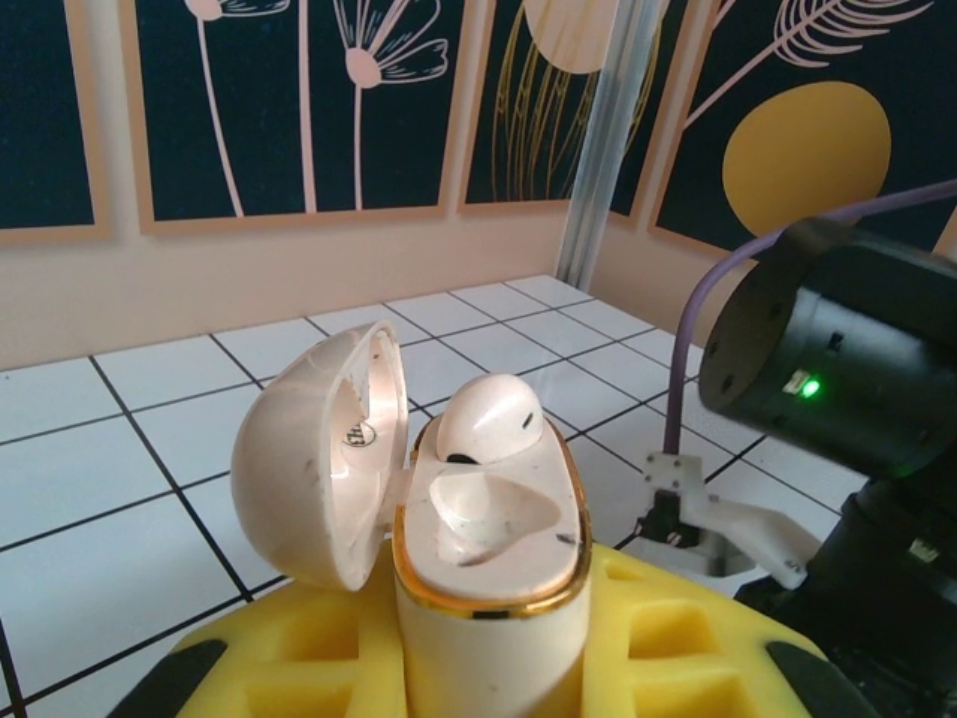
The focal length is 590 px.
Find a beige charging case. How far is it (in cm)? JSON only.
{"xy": [486, 599], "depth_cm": 5.6}
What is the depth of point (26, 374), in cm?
45.5
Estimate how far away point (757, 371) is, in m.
0.17
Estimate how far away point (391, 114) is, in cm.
59.5
